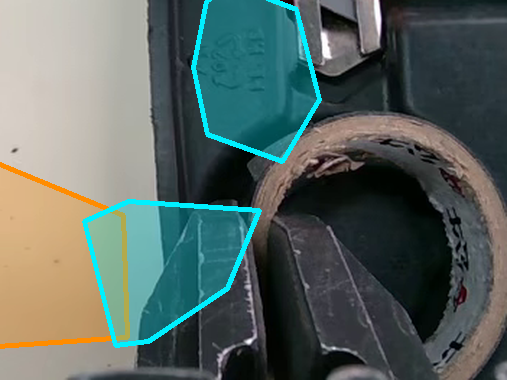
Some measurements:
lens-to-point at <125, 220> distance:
0.129 metres.
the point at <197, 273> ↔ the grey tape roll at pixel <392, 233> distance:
0.051 metres.
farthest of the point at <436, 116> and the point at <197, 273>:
The point at <436, 116>.
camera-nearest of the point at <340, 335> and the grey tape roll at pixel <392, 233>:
The point at <340, 335>.
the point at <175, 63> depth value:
0.111 metres.
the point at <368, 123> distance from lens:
0.101 metres.
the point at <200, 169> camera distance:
0.108 metres.
